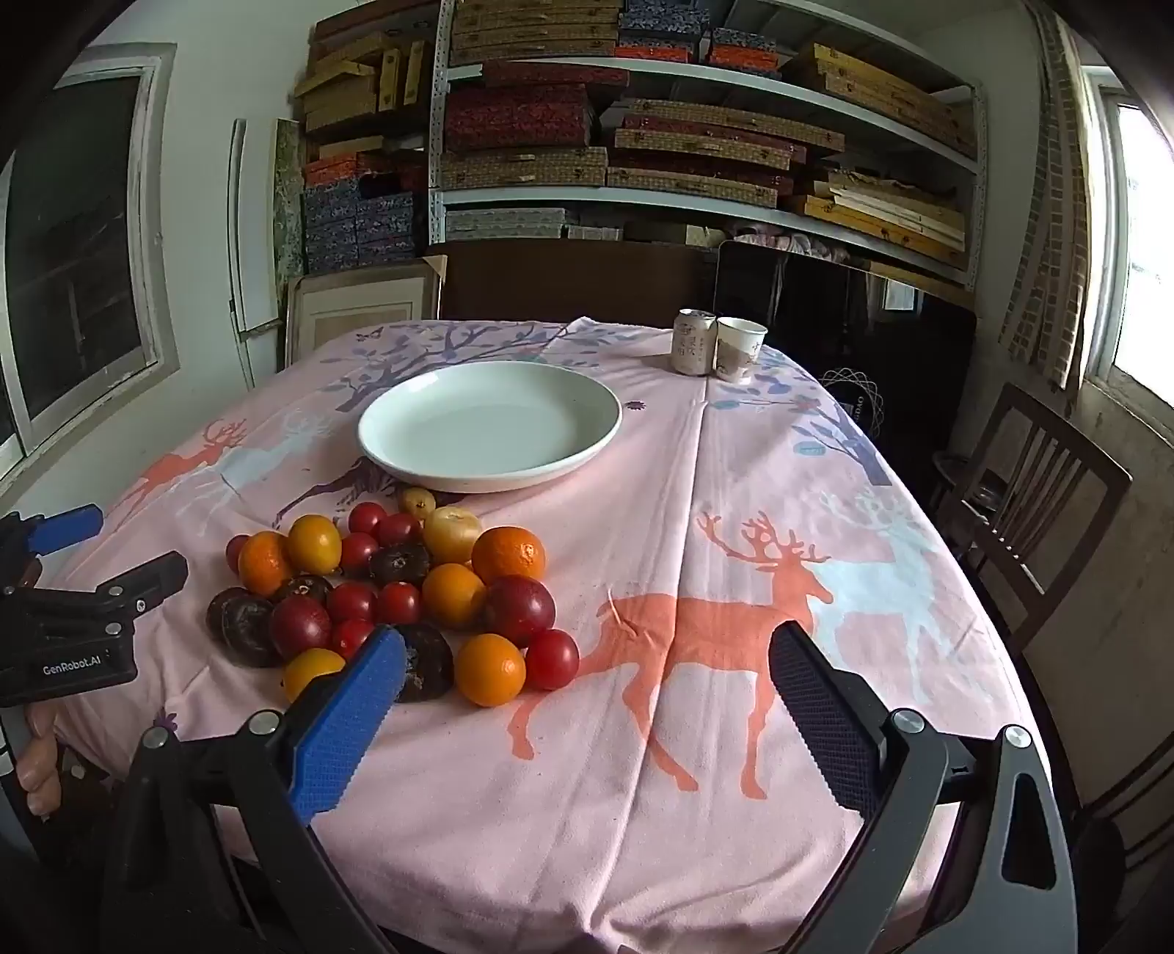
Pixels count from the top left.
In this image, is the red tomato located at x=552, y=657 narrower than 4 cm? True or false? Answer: true
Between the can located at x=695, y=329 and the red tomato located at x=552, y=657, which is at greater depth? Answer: the can
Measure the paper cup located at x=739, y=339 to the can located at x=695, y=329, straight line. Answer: 6.5 cm
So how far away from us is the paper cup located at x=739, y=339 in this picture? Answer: 57.6 cm
